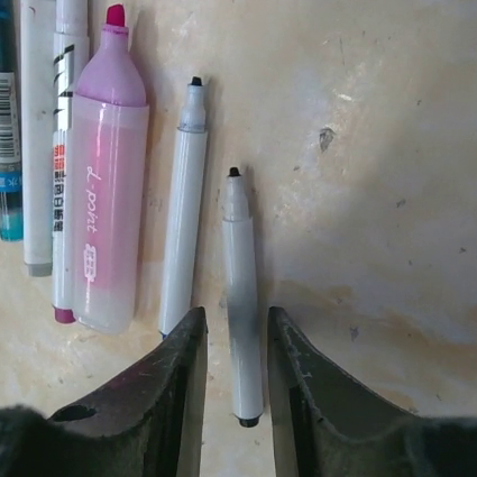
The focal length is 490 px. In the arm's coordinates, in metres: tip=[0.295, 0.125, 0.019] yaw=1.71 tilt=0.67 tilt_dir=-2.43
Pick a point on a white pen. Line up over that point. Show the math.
White pen: at (236, 222)
Going straight down, the gripper lands at: (239, 314)
Offset right in the image ≈ -0.001 m
Offset up in the image ≈ 0.029 m
Image right, in the arm's axes = (cos(yaw), sin(yaw)) = (cos(1.71), sin(1.71)) = (-0.139, 0.990)
Image up, in the arm's axes = (-sin(yaw), cos(yaw)) = (-0.990, -0.139)
Move = offset right × image right + offset up × image up = -0.001 × (-0.139, 0.990) + 0.029 × (-0.990, -0.139) = (-0.029, -0.005) m
New position = tip + move = (0.295, 0.125) + (-0.029, -0.005) = (0.266, 0.120) m
Length of the move = √((-0.029)² + (-0.005)²) = 0.029 m
Lined up before the move (within 0.02 m)? 0.029 ≥ 0.02, so no
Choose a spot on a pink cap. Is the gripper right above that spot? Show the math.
Pink cap: at (64, 318)
Going straight down, the gripper lands at: (239, 314)
Offset right in the image ≈ -0.070 m
Offset up in the image ≈ -0.015 m
Image right, in the arm's axes = (cos(yaw), sin(yaw)) = (cos(1.71), sin(1.71)) = (-0.139, 0.990)
Image up, in the arm's axes = (-sin(yaw), cos(yaw)) = (-0.990, -0.139)
Move = offset right × image right + offset up × image up = -0.070 × (-0.139, 0.990) + (-0.015) × (-0.990, -0.139) = (0.025, -0.067) m
New position = tip + move = (0.295, 0.125) + (0.025, -0.067) = (0.320, 0.058) m
Length of the move = √(0.025² + (-0.067)²) = 0.072 m
Lined up (within 0.02 m)? 0.072 ≥ 0.02, so no
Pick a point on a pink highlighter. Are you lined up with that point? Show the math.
Pink highlighter: at (110, 108)
Going straight down, the gripper lands at: (239, 314)
Offset right in the image ≈ -0.035 m
Offset up in the image ≈ 0.060 m
Image right, in the arm's axes = (cos(yaw), sin(yaw)) = (cos(1.71), sin(1.71)) = (-0.139, 0.990)
Image up, in the arm's axes = (-sin(yaw), cos(yaw)) = (-0.990, -0.139)
Move = offset right × image right + offset up × image up = -0.035 × (-0.139, 0.990) + 0.060 × (-0.990, -0.139) = (-0.055, -0.043) m
New position = tip + move = (0.295, 0.125) + (-0.055, -0.043) = (0.240, 0.082) m
Length of the move = √((-0.055)² + (-0.043)²) = 0.070 m
Lined up (within 0.02 m)? 0.070 ≥ 0.02, so no
